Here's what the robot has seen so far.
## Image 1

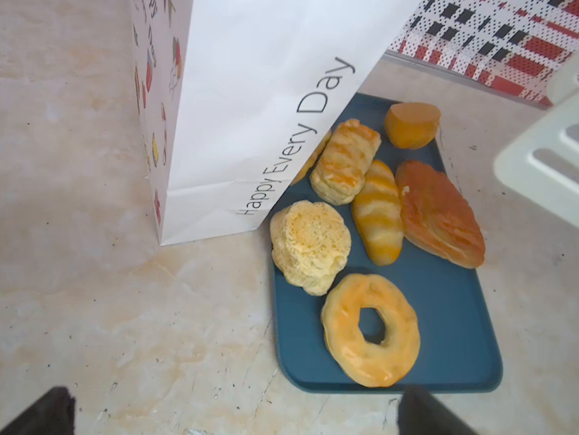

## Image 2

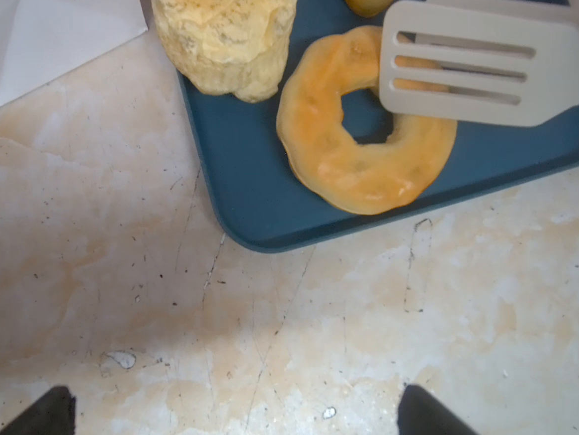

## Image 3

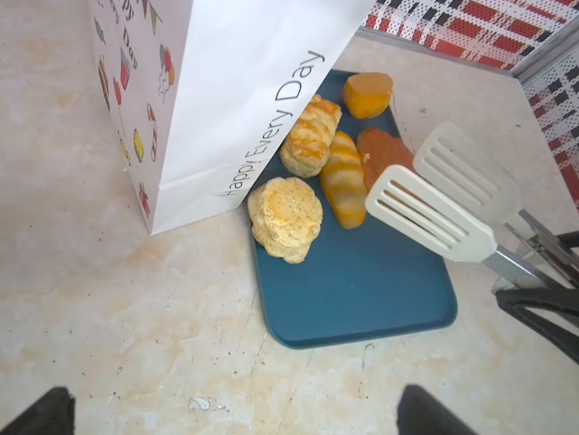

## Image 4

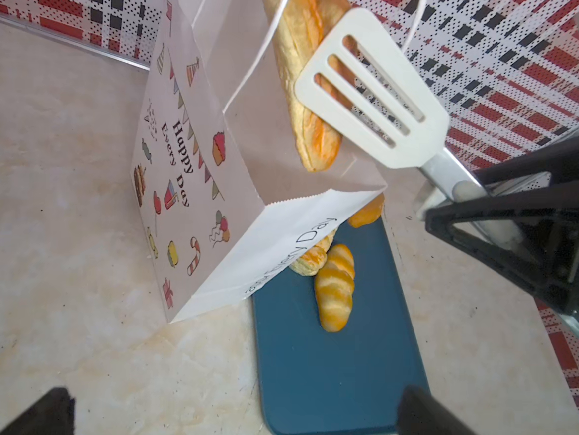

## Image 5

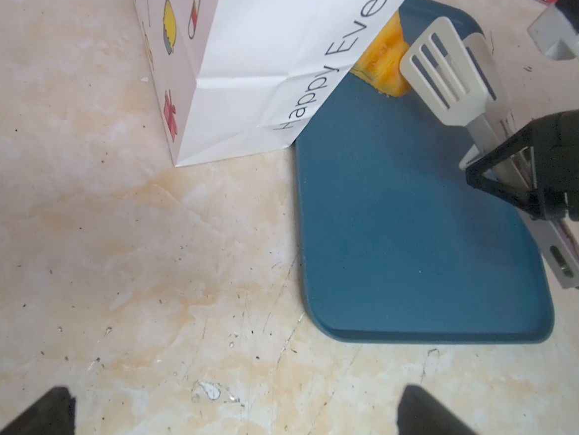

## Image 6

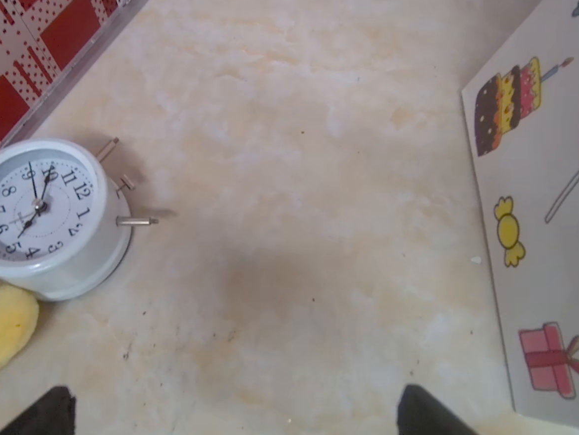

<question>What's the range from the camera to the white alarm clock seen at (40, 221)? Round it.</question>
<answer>17 cm.</answer>
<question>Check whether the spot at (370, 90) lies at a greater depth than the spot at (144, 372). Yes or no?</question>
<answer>yes</answer>
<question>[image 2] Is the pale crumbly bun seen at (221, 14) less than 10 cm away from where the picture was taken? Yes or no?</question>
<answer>no</answer>
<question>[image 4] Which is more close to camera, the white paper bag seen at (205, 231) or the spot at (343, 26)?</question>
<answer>Looks like the spot at (343, 26).</answer>
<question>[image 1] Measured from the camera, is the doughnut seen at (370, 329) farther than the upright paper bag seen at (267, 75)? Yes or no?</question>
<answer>yes</answer>
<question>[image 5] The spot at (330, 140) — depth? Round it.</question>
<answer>Roughly 34 cm from the viewpoint.</answer>
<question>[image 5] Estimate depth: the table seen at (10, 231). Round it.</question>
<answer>Somewhere near 21 cm.</answer>
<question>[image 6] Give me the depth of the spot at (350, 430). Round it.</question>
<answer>I'd estimate 19 cm.</answer>
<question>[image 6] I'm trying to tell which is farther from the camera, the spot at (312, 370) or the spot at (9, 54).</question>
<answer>The spot at (9, 54), it's more distant.</answer>
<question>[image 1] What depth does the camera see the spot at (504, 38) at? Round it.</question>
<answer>67 cm.</answer>
